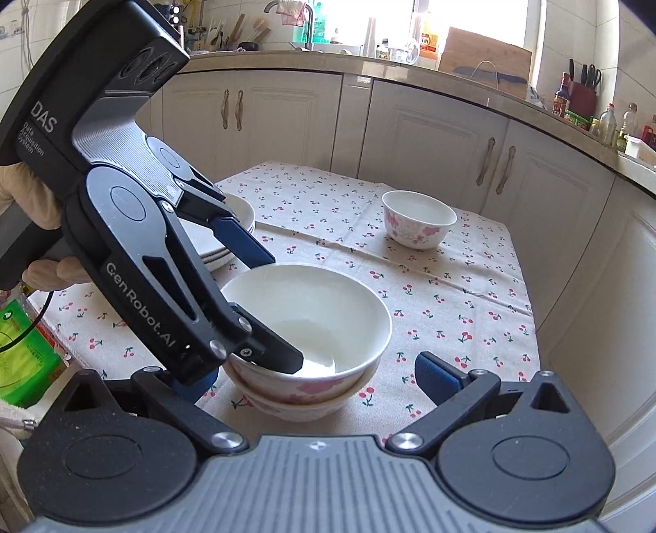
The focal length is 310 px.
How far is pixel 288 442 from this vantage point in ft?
0.180

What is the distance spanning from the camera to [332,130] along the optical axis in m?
0.812

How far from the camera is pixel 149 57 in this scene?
8.5 cm

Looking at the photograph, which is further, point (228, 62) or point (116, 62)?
point (228, 62)

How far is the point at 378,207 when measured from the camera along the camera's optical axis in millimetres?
514

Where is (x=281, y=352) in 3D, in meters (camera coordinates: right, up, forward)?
(-0.018, -0.033, 0.140)

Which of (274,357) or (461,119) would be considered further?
(461,119)

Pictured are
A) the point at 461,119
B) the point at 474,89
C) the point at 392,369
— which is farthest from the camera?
the point at 461,119

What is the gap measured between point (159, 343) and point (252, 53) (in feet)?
3.114

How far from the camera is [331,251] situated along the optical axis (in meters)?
0.382

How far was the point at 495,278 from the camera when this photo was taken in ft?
1.231

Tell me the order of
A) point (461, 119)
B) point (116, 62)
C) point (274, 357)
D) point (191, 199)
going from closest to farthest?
1. point (116, 62)
2. point (274, 357)
3. point (191, 199)
4. point (461, 119)

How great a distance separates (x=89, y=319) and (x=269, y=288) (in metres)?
0.203

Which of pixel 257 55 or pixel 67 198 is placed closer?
pixel 67 198

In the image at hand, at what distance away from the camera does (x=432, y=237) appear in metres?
0.381

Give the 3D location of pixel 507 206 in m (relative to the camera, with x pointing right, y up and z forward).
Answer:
(0.526, 0.209, 0.720)

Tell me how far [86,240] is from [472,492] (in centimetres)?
11.6

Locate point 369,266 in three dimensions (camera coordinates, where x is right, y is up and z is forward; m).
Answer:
(0.060, 0.018, 0.365)

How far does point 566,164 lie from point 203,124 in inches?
46.19

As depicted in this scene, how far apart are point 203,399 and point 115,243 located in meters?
0.163

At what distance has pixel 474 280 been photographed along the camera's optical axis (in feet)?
1.204

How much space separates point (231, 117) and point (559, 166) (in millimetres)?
1020

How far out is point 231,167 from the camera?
100.6cm
